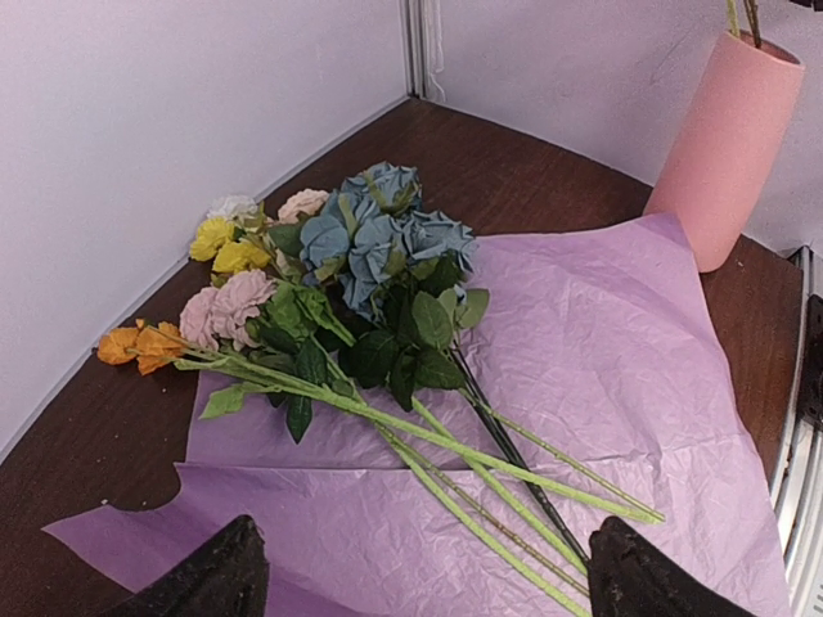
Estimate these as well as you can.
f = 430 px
**Relative position in the image: is the vase right or left of the bouquet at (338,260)?
A. right
B. left**
A

**Looking at this image, if the gripper moves 12 centimetres forward, will the fingertips travel beyond the bouquet?
A. No
B. Yes**
A

**In this photo, would you say the vase is down or up from the bouquet?
A. down
B. up**
B

